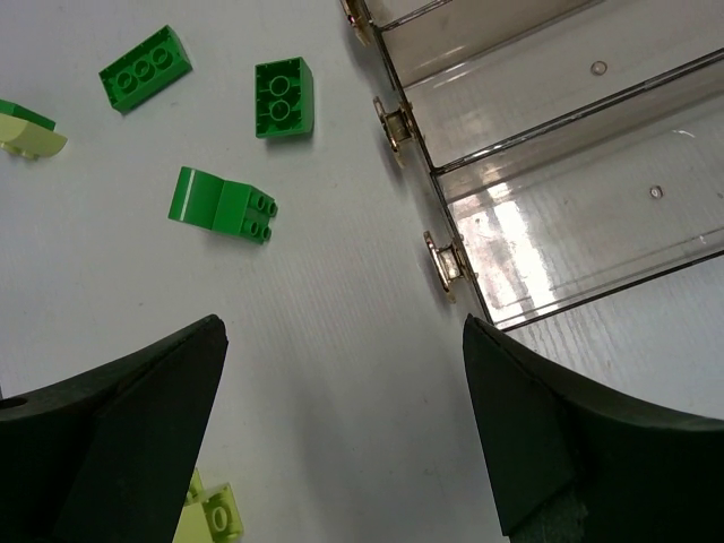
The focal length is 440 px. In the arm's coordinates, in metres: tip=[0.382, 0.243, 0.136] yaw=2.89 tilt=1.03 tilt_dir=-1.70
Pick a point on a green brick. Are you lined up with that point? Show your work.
Green brick: at (285, 82)
Going straight down, the gripper lands at: (393, 332)
Error right in the picture ~ -0.065 m
Error up in the picture ~ 0.155 m
Picture right, in the arm's axes = (cos(yaw), sin(yaw)) = (cos(2.89), sin(2.89)) = (-0.969, 0.249)
Picture up, in the arm's axes = (-sin(yaw), cos(yaw)) = (-0.249, -0.969)
Move = error right * picture right + error up * picture up = -0.065 * (-0.969, 0.249) + 0.155 * (-0.249, -0.969) = (0.024, -0.166) m
New position = tip + move = (0.382, 0.243) + (0.024, -0.166) = (0.406, 0.077) m
Length of the move = sqrt(0.024**2 + (-0.166)**2) = 0.168 m
Lined up (within 0.02 m)? 0.168 >= 0.02, so no
